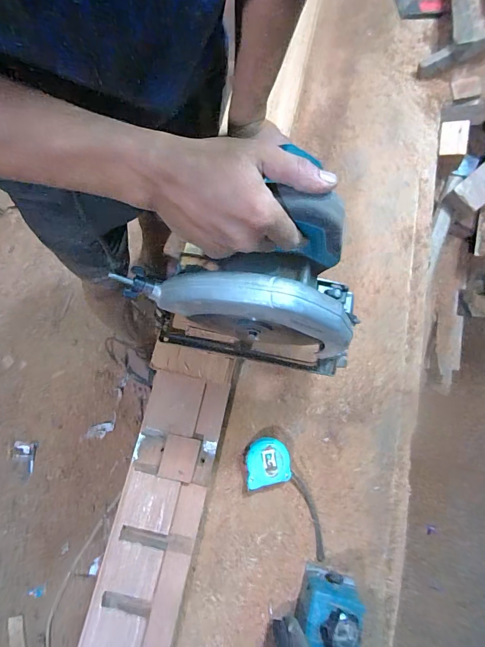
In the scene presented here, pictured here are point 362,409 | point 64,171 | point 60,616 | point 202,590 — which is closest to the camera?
point 64,171

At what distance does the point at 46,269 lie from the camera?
1176 mm

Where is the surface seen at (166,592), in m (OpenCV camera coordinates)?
(-0.094, 0.333, 0.435)

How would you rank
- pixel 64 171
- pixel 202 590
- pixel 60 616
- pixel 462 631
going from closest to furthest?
pixel 64 171 < pixel 202 590 < pixel 60 616 < pixel 462 631

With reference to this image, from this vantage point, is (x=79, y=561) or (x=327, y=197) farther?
(x=79, y=561)

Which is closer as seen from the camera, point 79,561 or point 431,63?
point 431,63

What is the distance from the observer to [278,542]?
1.668ft

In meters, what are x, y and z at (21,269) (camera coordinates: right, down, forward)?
(-0.734, -0.179, 1.163)

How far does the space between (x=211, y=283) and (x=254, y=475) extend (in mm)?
331

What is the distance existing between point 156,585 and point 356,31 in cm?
105.6

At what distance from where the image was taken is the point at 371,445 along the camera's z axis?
1.838 ft

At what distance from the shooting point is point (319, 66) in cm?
72.9

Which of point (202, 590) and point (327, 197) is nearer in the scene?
point (327, 197)

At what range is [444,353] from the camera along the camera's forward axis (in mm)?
846

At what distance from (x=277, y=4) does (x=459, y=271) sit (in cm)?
72.6

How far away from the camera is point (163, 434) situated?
1.592 ft

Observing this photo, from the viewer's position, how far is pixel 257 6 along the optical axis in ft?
1.220

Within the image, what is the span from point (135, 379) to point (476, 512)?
135.8cm

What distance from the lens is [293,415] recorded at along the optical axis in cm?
55.5

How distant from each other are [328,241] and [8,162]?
0.259 metres

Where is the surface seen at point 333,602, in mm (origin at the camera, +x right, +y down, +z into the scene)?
(120, 365, 459)

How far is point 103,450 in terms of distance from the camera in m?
1.082

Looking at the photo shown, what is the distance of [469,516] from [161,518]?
1.387 metres
